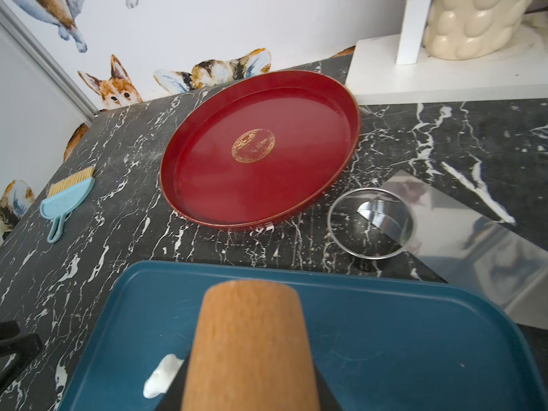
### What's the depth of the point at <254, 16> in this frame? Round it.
17 in.

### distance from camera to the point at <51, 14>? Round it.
18 in.

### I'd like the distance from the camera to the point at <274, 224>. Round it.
11 in.

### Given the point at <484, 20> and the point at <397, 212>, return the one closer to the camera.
The point at <397, 212>.

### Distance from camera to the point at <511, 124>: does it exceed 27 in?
Nope.

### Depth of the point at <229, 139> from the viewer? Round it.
15 in.

